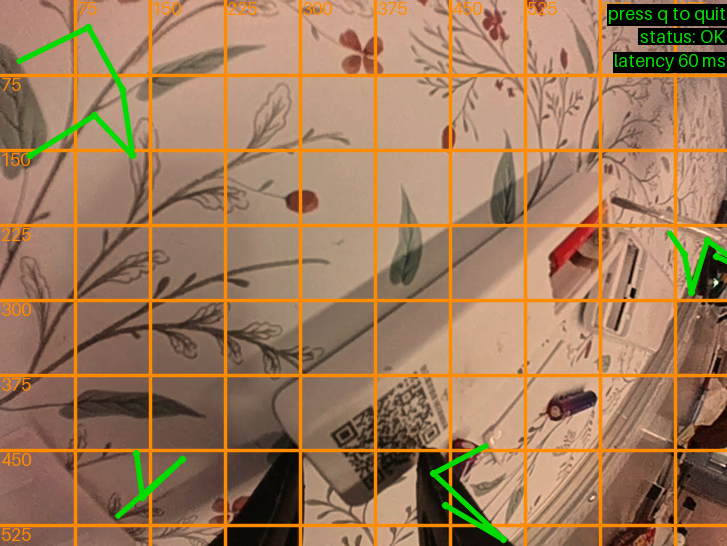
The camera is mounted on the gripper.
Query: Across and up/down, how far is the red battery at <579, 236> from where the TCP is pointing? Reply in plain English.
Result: Before approaching the red battery at <579, 236>, the arm must first move 72 mm to the right and 47 mm up.
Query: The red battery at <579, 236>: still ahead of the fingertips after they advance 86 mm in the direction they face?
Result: no
